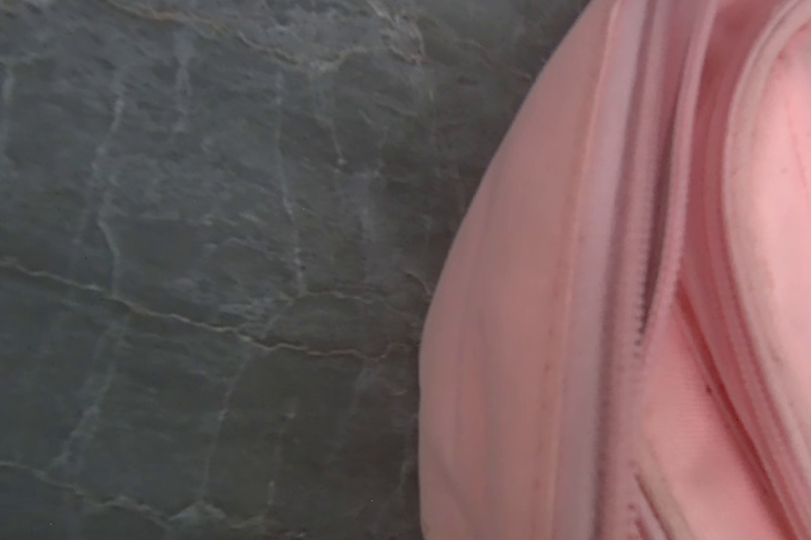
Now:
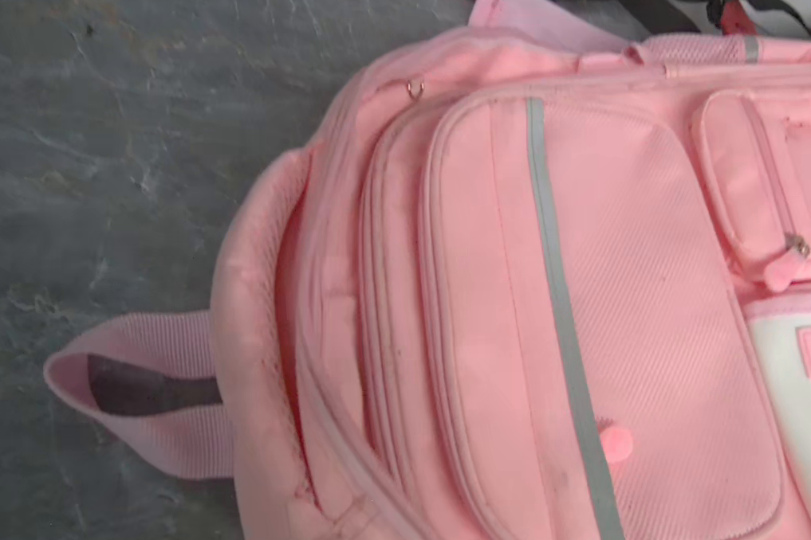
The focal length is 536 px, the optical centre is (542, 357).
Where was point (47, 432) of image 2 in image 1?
[270, 120]
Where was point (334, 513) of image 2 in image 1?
moved
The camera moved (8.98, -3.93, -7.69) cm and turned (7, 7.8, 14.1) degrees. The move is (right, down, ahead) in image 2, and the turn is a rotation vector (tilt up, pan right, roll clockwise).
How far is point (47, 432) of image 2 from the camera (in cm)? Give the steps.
In image 1: (270, 120)
Lens distortion: small, but non-square pixels can throw off triangulation
Depth ≈ 18.0 cm
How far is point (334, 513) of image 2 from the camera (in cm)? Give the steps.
In image 1: it moved, so can't triangulate
Depth ≈ 16.1 cm
